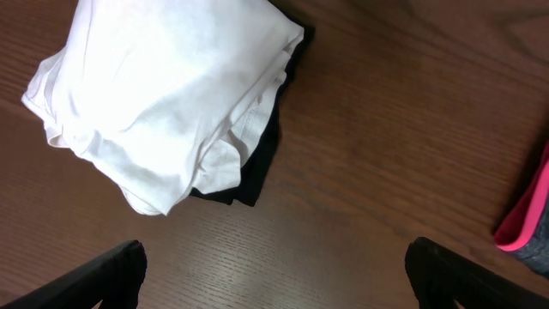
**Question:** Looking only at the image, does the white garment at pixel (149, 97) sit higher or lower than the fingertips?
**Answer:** higher

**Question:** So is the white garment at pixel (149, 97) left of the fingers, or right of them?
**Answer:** left

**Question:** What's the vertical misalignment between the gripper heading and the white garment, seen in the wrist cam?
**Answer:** 0.016 m up

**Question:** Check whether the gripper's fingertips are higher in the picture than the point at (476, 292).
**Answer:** yes

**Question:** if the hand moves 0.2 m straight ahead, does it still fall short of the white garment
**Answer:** no

